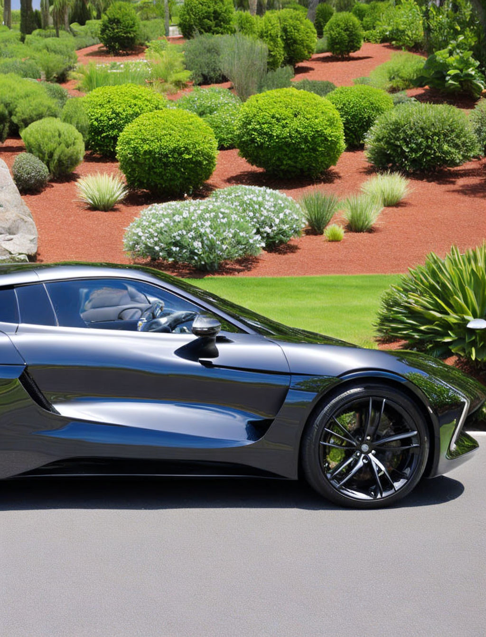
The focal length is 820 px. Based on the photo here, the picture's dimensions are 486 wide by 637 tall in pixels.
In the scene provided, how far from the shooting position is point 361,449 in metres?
4.52

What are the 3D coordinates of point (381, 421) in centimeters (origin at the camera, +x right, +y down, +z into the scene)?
(78, 58, 457)

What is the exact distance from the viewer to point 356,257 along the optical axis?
578 inches

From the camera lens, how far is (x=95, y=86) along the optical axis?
26672 mm

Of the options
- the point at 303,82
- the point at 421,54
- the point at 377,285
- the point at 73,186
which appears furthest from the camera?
the point at 421,54

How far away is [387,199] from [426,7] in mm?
15858

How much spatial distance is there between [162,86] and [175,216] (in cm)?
1827

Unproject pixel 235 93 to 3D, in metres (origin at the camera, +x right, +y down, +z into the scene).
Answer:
(-0.27, -7.67, 27.70)

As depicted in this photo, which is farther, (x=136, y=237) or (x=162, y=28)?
(x=162, y=28)

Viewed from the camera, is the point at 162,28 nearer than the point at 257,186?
No

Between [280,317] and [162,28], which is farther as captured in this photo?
[162,28]

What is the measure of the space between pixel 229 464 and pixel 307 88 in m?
26.2

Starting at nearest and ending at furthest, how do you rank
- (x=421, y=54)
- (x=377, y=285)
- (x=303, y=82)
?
(x=377, y=285) → (x=303, y=82) → (x=421, y=54)

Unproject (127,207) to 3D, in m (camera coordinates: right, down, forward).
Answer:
(-2.55, -2.46, 18.09)

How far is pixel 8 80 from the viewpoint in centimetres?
2244

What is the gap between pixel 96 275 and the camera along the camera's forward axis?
15.4ft

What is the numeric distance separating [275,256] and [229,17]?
26460 millimetres

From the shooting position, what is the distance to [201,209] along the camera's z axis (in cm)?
1383

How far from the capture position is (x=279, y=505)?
4.67m

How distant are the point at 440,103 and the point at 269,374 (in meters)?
24.8

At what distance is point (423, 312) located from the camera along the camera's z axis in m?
7.76

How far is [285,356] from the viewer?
451 centimetres

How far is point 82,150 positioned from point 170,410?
16.1m
